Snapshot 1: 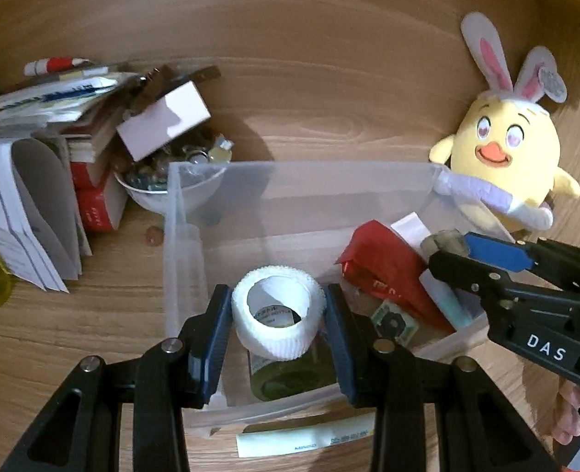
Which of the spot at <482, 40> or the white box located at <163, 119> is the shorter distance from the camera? The white box located at <163, 119>.
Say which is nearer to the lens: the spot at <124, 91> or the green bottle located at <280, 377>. The green bottle located at <280, 377>.
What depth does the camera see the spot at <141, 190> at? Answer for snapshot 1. 19.5 cm.
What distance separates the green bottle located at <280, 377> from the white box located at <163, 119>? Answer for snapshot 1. 19.1 cm.
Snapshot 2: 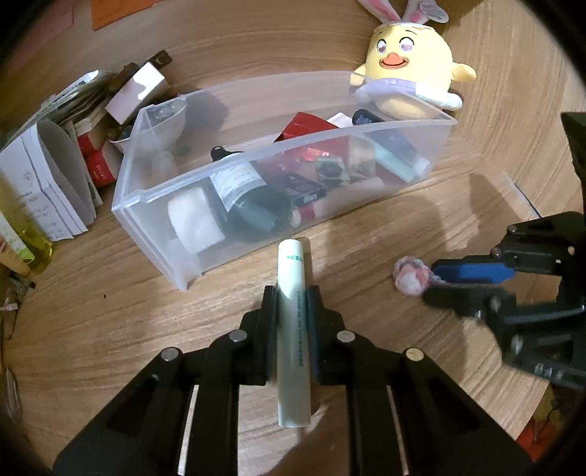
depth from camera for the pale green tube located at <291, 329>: 10.3 cm.
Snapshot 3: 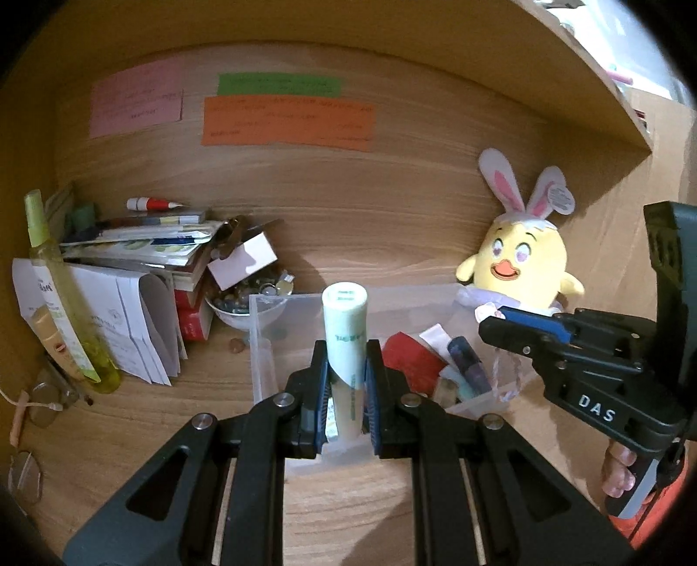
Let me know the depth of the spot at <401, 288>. 29.9 cm.
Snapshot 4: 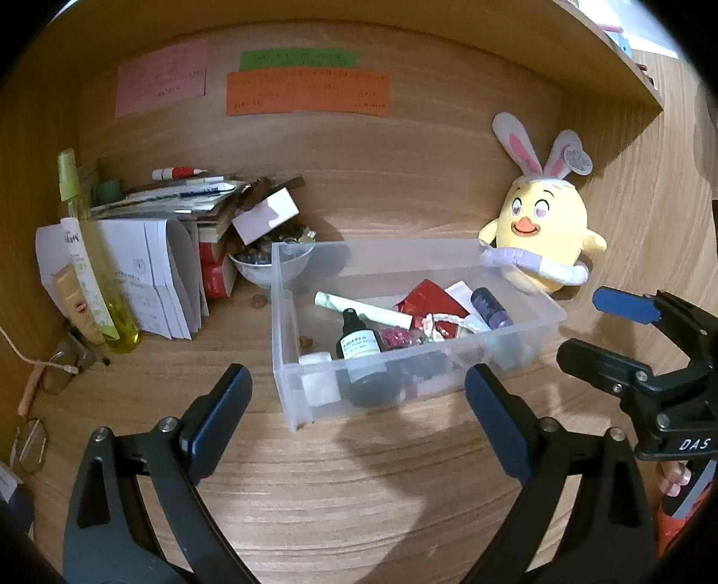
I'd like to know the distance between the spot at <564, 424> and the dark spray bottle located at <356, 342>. 21.7 cm.
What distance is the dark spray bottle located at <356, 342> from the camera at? 20.9 cm.
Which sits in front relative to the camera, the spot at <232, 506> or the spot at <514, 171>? The spot at <232, 506>.
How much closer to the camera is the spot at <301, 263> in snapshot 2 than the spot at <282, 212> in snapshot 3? 19.3 cm.
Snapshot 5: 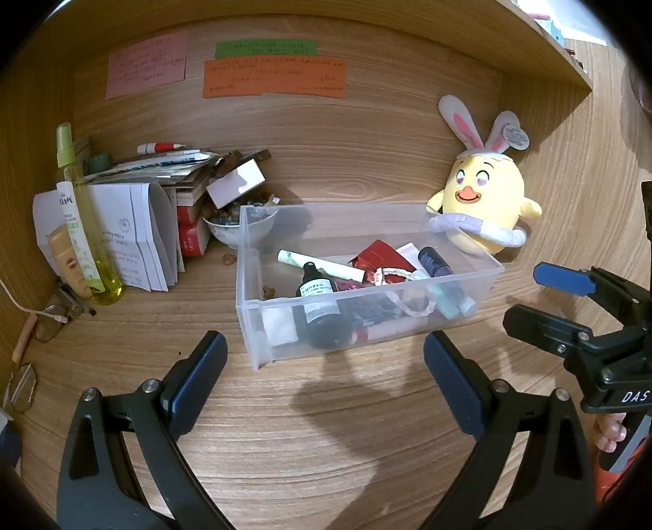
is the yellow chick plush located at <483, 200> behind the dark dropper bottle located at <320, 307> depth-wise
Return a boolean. True
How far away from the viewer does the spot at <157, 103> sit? 25.0 cm.
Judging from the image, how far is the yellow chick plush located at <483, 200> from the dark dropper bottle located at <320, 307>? 30.1 cm.
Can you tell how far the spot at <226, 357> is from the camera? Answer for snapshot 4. 23.9 cm.
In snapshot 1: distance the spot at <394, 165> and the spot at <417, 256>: 8.2 cm.
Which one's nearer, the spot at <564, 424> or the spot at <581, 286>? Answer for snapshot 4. The spot at <564, 424>.
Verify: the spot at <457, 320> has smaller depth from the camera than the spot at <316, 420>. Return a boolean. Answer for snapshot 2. False
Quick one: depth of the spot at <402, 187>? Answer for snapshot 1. 25.6 cm.
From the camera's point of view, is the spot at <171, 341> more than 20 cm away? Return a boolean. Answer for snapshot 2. False
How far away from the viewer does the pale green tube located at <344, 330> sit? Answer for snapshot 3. 9.5 cm.
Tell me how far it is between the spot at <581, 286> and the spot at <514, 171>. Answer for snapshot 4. 22.3 cm.
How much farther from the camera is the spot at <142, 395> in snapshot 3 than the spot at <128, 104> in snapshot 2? 3.6 cm.
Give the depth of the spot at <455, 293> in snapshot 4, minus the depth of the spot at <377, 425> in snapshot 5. 18.1 cm.
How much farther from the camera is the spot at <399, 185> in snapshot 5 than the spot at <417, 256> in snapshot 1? 18.3 cm.
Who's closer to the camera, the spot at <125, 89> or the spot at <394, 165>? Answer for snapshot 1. The spot at <125, 89>.
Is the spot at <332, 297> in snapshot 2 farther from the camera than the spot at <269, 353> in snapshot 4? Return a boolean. False
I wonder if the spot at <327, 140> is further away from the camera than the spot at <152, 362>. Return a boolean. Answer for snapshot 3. True
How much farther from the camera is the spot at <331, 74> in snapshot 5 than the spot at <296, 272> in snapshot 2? 16.4 cm.
